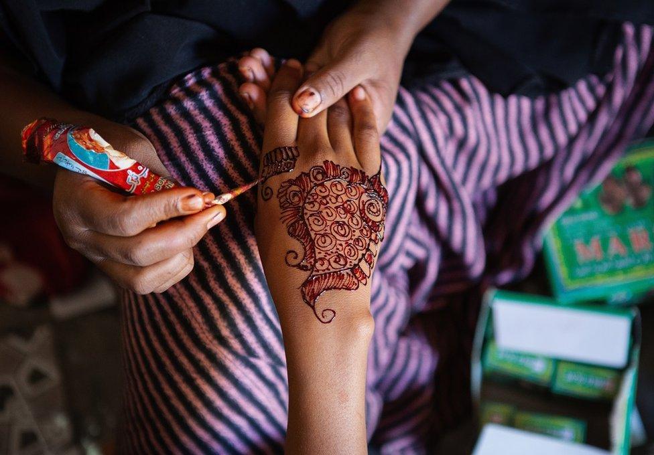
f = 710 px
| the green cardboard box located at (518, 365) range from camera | 577 mm |
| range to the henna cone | 391 mm |
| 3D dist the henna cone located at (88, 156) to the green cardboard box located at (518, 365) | 374 mm |
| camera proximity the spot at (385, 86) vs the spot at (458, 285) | The spot at (385, 86) |
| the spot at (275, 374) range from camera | 477 mm |
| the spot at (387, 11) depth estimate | 512 mm |
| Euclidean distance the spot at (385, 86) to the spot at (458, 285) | 177 mm |
